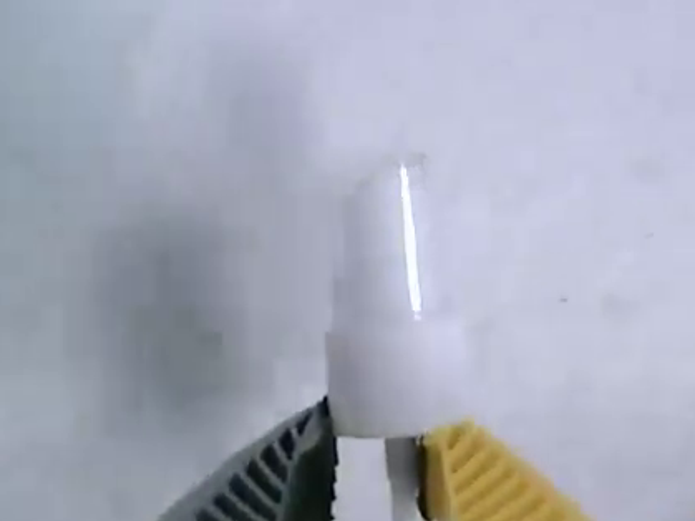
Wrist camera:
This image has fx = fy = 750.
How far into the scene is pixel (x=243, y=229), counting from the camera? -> Pixel (x=243, y=229) sits about 169 mm away.
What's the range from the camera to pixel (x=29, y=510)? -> Pixel (x=29, y=510) sits about 151 mm away.
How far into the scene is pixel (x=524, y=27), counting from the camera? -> Its depth is about 189 mm.
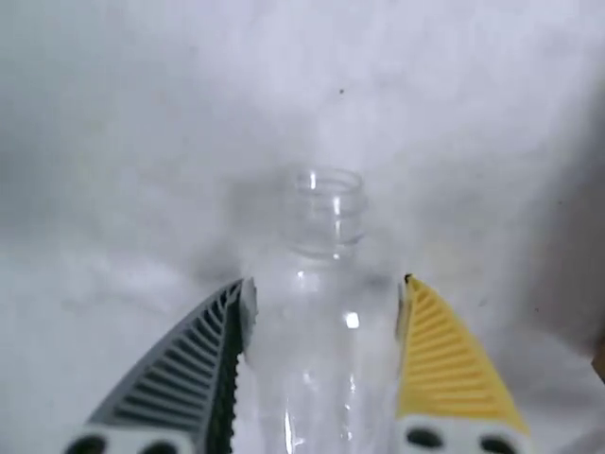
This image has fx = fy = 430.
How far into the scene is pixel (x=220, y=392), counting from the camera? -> Pixel (x=220, y=392) sits about 89 mm away.
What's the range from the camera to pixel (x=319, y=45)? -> Pixel (x=319, y=45) sits about 102 mm away.
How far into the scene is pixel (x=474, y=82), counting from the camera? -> Its depth is about 106 mm.
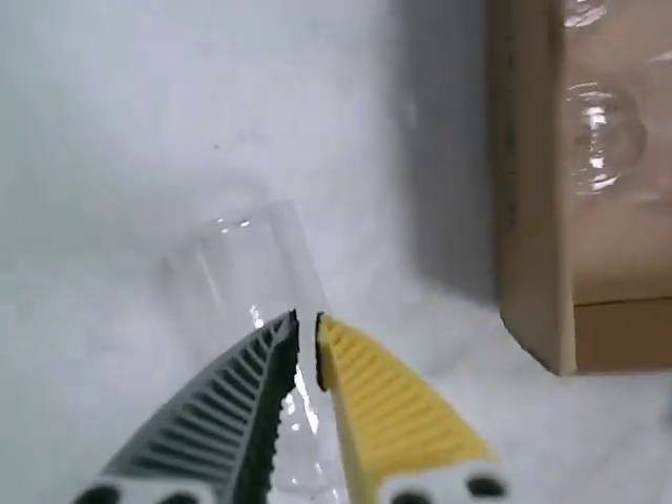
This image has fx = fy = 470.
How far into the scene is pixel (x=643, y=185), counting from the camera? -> Pixel (x=643, y=185) sits about 175 mm away.
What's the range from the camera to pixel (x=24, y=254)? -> Pixel (x=24, y=254) sits about 180 mm away.
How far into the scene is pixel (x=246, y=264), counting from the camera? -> Its depth is about 180 mm.
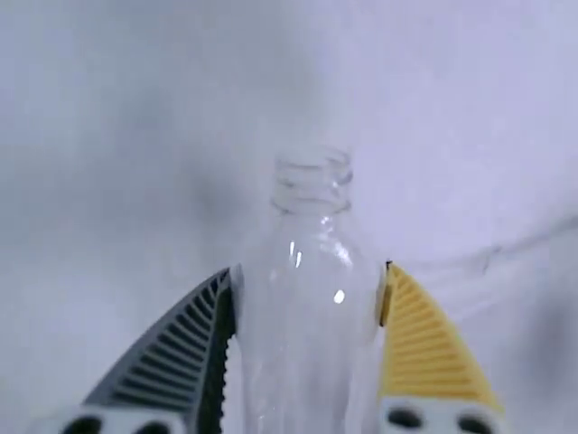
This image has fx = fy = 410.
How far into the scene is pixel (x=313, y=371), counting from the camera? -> Pixel (x=313, y=371) sits about 147 mm away.
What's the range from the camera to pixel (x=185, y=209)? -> Pixel (x=185, y=209) sits about 179 mm away.
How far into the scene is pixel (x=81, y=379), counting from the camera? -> Its depth is about 198 mm.
